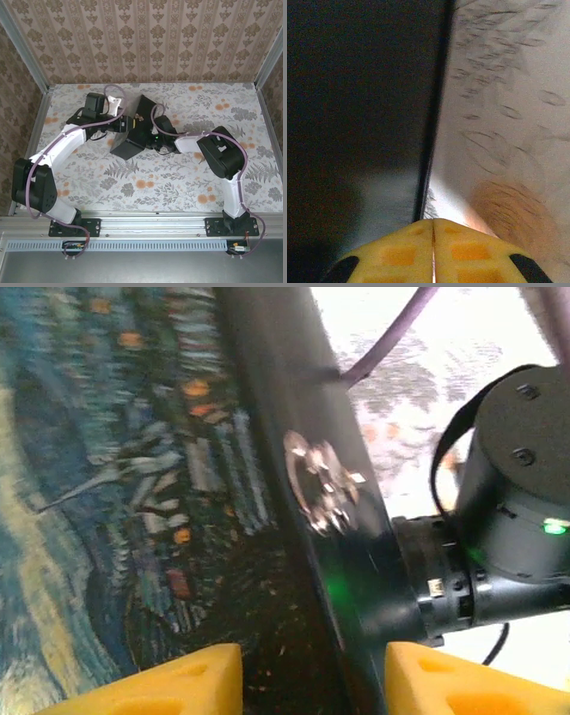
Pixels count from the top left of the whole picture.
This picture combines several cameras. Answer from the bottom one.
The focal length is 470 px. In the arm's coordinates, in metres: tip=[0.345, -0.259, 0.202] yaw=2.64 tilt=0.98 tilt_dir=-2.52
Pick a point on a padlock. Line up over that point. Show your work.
Padlock: pixel (319, 482)
Spot straight below the gripper: (122, 677)
Offset right in the image: about 0.001 m
Offset up in the image: about 0.039 m
Image right, in the arm's axes = (cos(yaw), sin(yaw)) = (cos(2.64), sin(2.64)) = (-0.877, 0.481)
Image up, in the arm's axes = (-sin(yaw), cos(yaw)) = (-0.481, -0.877)
Move = offset right * image right + offset up * image up = 0.001 * (-0.877, 0.481) + 0.039 * (-0.481, -0.877) = (-0.020, -0.034) m
New position = tip + move = (0.345, -0.259) + (-0.020, -0.034) = (0.325, -0.293) m
Distance to move = sqrt((-0.020)^2 + (-0.034)^2) = 0.039 m
Lined up before the move (within 0.02 m)? 0.039 >= 0.02, so no
